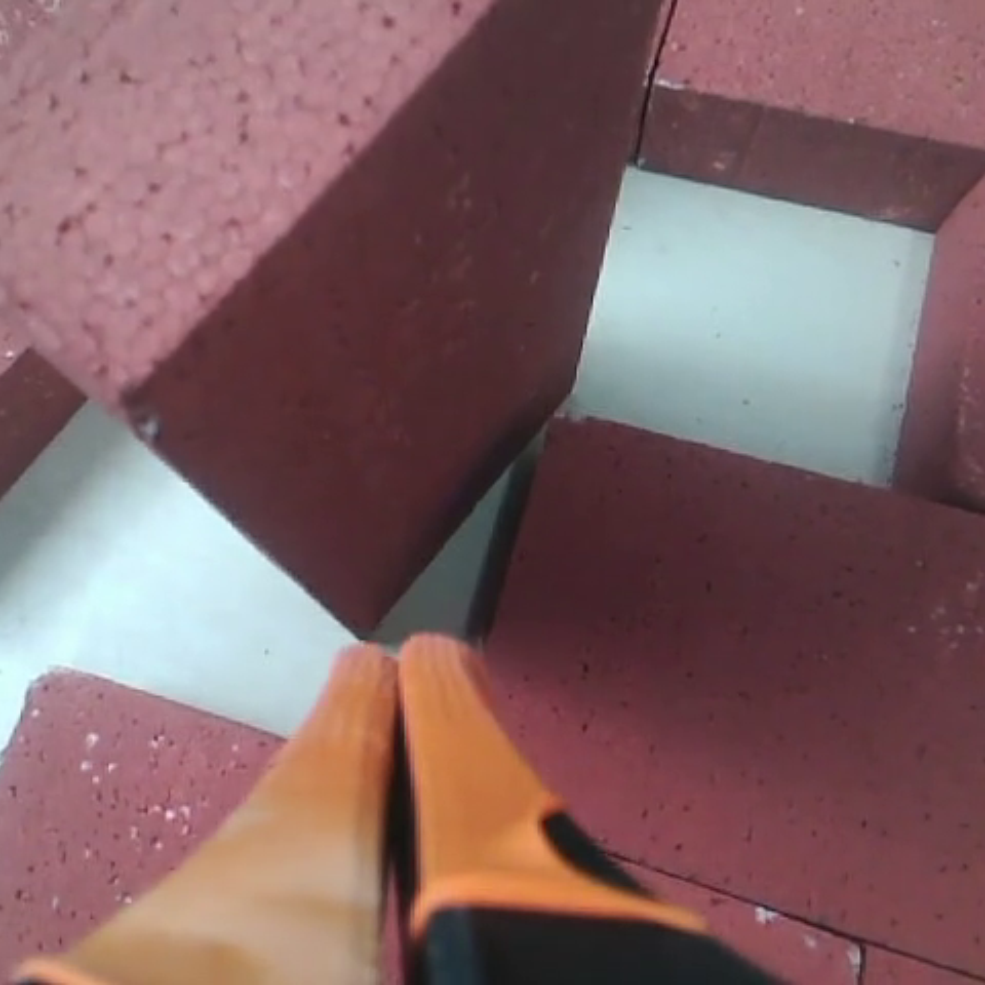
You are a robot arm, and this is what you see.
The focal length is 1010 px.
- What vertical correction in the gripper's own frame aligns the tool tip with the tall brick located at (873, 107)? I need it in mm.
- 60 mm up
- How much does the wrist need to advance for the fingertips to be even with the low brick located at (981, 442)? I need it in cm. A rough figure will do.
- Approx. 17 cm
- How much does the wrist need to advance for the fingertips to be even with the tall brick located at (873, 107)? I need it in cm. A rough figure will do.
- Approx. 25 cm
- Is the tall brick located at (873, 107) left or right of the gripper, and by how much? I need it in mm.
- 155 mm to the right
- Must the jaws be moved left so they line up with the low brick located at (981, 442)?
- No
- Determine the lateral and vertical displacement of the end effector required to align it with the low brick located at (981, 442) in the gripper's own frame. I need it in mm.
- 169 mm to the right; 30 mm down
